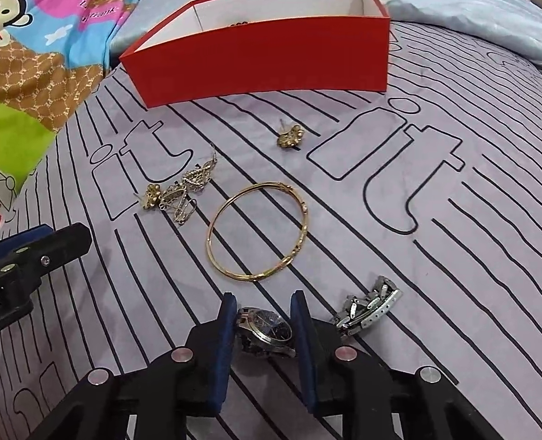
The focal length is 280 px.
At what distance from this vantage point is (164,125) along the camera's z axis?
225mm

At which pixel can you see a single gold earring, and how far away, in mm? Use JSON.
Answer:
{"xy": [290, 136], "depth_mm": 181}

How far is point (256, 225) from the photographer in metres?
0.155

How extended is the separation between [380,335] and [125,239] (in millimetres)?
162

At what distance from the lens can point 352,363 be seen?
6.9cm

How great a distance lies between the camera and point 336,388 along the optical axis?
63 mm

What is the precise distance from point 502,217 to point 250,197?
0.156 meters

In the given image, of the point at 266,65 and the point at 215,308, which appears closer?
the point at 215,308

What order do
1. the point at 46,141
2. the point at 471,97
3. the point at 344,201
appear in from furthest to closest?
the point at 46,141 > the point at 471,97 > the point at 344,201

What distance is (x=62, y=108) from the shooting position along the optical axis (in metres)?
0.364

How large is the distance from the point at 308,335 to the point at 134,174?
0.589 ft

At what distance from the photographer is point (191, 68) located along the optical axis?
0.205m

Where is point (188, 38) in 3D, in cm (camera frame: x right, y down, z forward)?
(-6.3, -14.3, 17.8)

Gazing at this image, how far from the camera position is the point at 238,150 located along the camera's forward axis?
188 mm

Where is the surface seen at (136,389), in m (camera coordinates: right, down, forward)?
(-0.037, 0.046, 0.059)

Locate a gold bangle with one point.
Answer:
(257, 232)

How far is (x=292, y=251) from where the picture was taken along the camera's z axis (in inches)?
5.57

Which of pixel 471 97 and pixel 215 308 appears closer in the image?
pixel 215 308

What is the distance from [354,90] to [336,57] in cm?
3.3

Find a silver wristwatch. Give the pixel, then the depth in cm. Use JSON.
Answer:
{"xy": [266, 329], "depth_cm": 11.0}
